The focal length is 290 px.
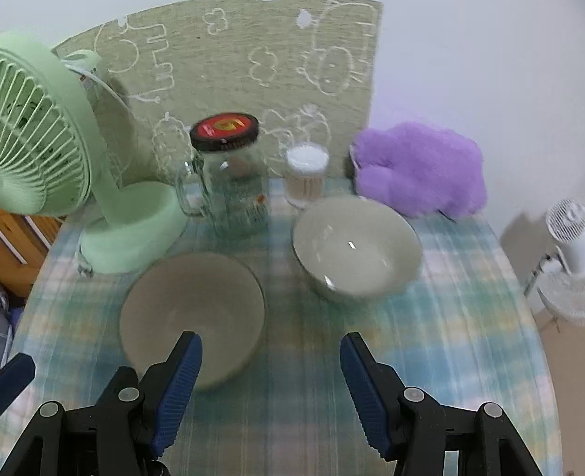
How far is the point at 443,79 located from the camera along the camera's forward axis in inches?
13.02

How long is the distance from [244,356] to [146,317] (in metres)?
0.101

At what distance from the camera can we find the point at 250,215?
32.7 cm

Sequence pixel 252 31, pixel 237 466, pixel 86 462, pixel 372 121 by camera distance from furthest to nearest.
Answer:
pixel 372 121 → pixel 252 31 → pixel 237 466 → pixel 86 462

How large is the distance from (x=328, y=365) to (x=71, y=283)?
0.343 metres

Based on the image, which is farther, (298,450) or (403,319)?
(403,319)

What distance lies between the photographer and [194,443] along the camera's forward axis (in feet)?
0.632

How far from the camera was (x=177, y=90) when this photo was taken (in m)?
0.330

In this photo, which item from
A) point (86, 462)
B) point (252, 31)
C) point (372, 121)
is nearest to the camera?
point (86, 462)

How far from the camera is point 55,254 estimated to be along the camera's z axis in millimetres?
331

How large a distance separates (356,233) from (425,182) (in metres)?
0.141

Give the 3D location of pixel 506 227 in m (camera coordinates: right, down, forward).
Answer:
(0.537, -0.040, 0.569)

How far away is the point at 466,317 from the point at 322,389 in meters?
0.193

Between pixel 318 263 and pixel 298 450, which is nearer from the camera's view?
pixel 298 450

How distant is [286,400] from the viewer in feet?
0.743

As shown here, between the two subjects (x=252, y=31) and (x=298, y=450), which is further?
(x=252, y=31)

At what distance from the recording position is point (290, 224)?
375 mm

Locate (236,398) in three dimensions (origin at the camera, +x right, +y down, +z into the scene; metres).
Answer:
(-0.049, 0.144, 0.226)

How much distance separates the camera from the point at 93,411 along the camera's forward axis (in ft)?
0.191

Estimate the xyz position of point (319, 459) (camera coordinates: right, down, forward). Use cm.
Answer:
(2.8, 18.6, 18.9)

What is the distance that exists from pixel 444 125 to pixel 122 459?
0.504m

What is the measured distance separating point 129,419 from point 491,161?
0.598m

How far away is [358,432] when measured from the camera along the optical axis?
0.675ft
